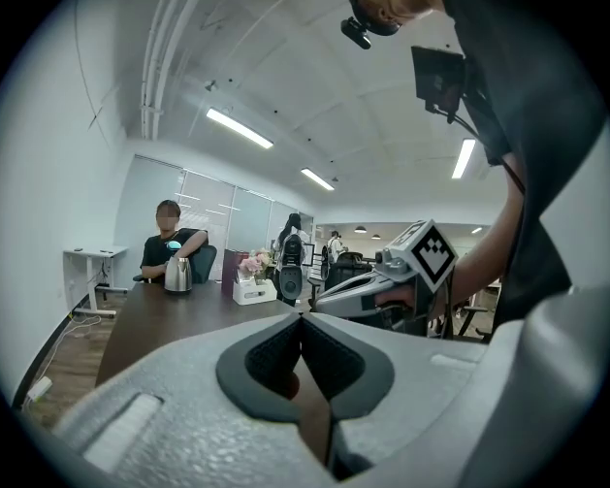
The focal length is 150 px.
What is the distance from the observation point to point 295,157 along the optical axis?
369.2cm

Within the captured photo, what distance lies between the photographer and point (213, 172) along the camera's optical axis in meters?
2.643

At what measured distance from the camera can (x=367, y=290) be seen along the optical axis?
0.164m

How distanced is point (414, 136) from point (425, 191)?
5.578 ft

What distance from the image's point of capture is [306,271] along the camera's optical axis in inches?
187.10

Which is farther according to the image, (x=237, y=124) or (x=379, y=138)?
(x=379, y=138)

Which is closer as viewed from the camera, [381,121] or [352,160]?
[381,121]

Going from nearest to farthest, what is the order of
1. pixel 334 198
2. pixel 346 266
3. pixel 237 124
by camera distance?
1. pixel 346 266
2. pixel 237 124
3. pixel 334 198

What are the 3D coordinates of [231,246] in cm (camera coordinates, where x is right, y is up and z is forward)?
(-166.0, -6.9, 309.9)

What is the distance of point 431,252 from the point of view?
0.142m

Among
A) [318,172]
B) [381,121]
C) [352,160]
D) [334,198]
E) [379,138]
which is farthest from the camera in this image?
[334,198]

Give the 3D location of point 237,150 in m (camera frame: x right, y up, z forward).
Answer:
(-1.617, 2.228, 2.961)

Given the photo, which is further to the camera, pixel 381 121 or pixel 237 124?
pixel 381 121

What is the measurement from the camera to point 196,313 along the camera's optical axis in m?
0.517

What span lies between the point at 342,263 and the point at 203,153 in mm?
3392

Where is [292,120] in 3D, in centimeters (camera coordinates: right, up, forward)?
(-26.0, 263.1, 256.9)

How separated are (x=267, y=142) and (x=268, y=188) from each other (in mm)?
1657

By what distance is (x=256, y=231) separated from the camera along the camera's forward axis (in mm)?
3594

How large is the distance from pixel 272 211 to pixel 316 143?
7.065ft

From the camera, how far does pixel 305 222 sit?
5.377 m

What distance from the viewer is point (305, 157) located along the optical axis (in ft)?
12.065

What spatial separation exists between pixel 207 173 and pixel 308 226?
3.755m

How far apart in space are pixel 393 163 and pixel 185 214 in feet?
16.745
